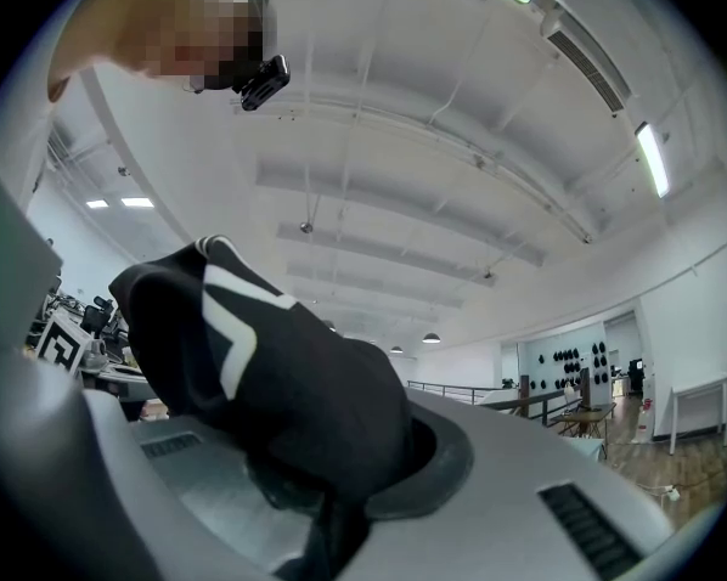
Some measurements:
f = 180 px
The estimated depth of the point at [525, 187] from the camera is 172.8cm.
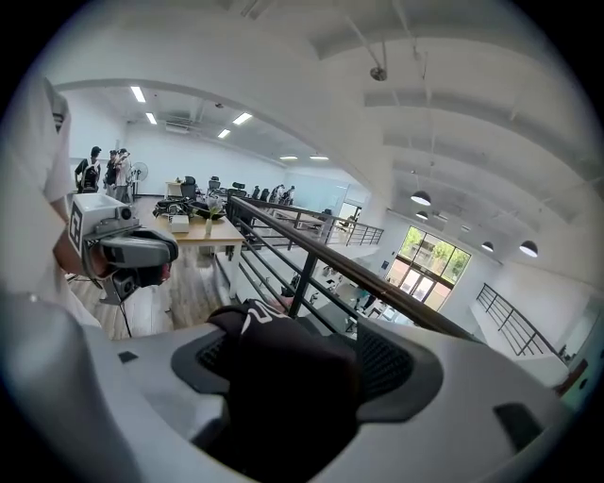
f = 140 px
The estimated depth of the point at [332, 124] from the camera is 219.8cm.
